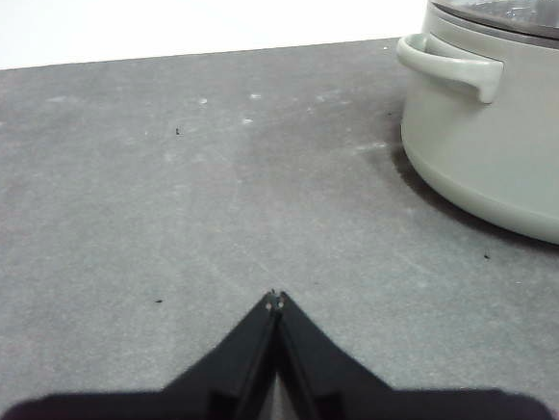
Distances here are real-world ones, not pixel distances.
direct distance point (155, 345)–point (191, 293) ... 4.2 cm
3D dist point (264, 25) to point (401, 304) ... 56.5 cm
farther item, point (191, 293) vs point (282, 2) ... point (282, 2)
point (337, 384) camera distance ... 7.9 cm
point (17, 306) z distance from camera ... 27.4 cm
